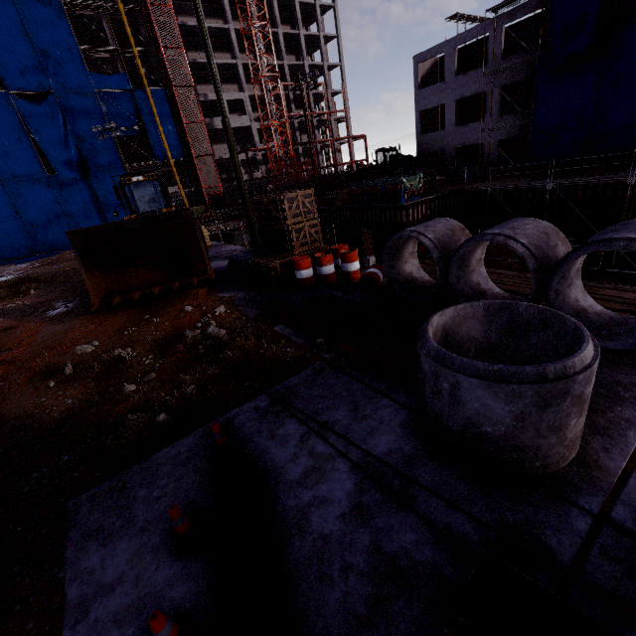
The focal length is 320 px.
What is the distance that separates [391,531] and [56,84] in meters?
51.3

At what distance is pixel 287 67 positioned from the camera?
5053cm

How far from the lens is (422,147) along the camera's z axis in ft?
111

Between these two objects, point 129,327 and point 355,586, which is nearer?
point 355,586

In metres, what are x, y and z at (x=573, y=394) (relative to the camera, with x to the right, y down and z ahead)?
(2.30, 0.68, 2.85)

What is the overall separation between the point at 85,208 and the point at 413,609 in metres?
49.1

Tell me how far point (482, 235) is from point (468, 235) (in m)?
1.43

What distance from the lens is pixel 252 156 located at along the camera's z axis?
167ft

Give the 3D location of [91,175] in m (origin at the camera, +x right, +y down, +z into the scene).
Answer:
(-27.30, -17.22, 38.41)

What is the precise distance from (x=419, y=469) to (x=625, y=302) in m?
5.86

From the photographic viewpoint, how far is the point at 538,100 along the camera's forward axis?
77.0ft

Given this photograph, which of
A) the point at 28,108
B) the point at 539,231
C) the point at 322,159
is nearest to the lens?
the point at 539,231

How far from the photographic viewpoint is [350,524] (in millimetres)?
3102

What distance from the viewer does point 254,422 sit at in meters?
4.65

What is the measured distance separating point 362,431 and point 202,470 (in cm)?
209

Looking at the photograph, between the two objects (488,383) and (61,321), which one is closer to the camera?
(488,383)

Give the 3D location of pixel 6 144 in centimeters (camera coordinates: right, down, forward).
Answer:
(-3303, -1839, 3372)

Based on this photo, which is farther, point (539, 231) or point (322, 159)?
point (322, 159)

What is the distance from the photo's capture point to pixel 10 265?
31.3 m

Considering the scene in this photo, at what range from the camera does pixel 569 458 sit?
327cm

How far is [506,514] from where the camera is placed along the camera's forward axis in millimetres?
2941

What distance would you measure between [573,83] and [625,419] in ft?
93.5

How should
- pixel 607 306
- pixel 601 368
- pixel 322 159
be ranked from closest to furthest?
1. pixel 601 368
2. pixel 607 306
3. pixel 322 159
